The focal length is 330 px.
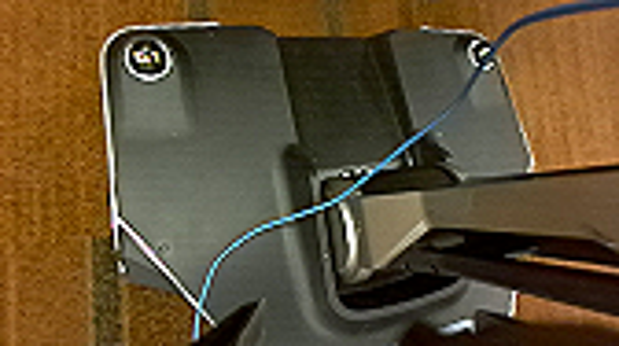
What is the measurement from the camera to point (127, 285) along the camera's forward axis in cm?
63.0

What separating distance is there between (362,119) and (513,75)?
2.419 feet

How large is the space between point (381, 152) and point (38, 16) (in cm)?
68.2

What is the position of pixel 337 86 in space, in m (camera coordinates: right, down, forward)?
(0.043, -0.135, 0.520)

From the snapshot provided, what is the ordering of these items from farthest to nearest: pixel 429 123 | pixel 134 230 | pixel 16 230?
pixel 16 230, pixel 429 123, pixel 134 230

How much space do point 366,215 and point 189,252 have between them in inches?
8.09

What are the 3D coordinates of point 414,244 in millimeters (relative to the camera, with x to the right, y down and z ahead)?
(103, 70, 328)

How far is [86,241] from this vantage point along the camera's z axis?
61.8cm

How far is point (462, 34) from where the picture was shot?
0.590 metres

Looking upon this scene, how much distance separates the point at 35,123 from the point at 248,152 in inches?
18.49

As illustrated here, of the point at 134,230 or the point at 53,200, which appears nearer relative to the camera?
the point at 134,230

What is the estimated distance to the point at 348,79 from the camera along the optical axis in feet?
1.745

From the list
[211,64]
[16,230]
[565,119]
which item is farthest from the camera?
[565,119]

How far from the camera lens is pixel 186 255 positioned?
0.376 metres

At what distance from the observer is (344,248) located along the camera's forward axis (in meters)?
0.393

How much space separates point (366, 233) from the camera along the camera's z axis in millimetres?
386

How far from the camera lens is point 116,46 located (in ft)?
1.326

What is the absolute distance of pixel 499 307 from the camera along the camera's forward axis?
1.608 ft

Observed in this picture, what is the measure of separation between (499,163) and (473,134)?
64 millimetres

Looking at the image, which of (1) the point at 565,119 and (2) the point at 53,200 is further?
(1) the point at 565,119

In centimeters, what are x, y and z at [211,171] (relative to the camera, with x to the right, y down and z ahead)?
(-11.8, -0.2, 40.4)

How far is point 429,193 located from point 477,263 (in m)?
0.069

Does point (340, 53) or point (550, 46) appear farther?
point (550, 46)
